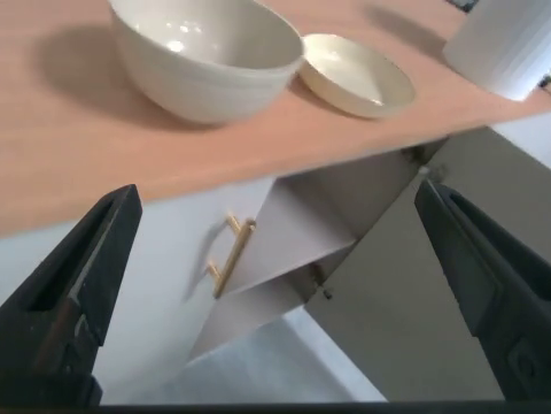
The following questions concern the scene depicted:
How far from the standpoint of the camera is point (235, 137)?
307mm

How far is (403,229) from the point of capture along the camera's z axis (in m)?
0.75

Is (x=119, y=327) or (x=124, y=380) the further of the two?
(x=124, y=380)

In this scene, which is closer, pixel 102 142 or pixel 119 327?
pixel 102 142

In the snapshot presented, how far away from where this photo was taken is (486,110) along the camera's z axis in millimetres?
564

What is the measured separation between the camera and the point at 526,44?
1.816 ft

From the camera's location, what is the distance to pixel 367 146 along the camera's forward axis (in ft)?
1.28

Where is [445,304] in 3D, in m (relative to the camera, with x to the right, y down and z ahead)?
(0.329, 0.188, 0.738)

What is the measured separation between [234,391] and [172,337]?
458 mm

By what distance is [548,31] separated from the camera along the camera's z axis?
0.54 m

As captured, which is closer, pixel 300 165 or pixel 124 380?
pixel 300 165

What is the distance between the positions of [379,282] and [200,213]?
592 millimetres

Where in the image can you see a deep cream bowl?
(208, 58)

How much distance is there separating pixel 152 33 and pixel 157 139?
103 mm

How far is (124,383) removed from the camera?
608 mm

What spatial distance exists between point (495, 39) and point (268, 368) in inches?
34.38

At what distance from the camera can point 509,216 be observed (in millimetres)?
620

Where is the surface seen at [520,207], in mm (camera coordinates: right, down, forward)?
(383, 1, 605)
